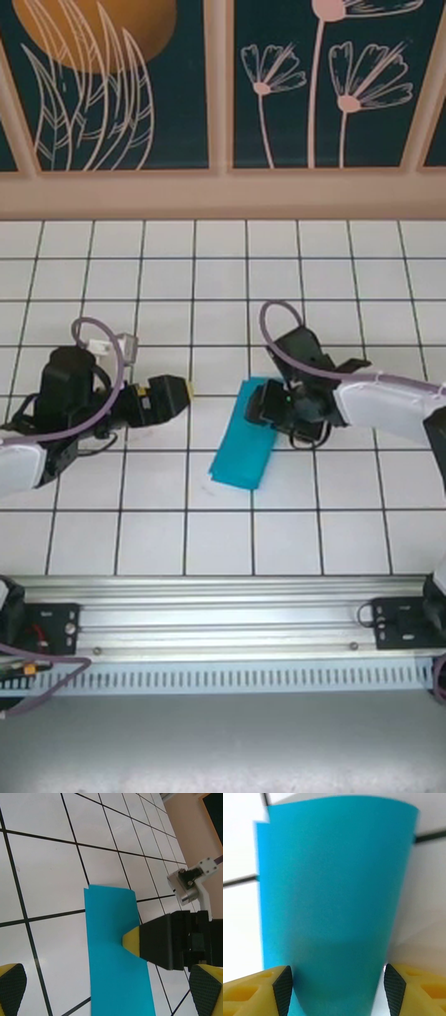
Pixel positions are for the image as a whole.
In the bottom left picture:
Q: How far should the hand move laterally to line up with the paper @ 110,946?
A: right: 0.6 centimetres
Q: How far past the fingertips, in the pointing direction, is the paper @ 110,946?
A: 13.3 centimetres
